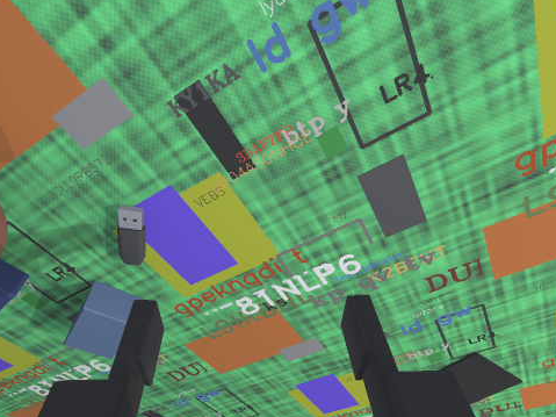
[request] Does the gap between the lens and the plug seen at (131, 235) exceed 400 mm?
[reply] no
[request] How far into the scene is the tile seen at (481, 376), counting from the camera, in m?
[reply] 0.298 m
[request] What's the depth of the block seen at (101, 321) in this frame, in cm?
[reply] 19.7 cm
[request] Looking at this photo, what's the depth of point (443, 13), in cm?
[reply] 14.3 cm
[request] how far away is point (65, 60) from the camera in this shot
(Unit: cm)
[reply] 13.9 cm
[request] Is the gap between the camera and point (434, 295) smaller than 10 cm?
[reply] no
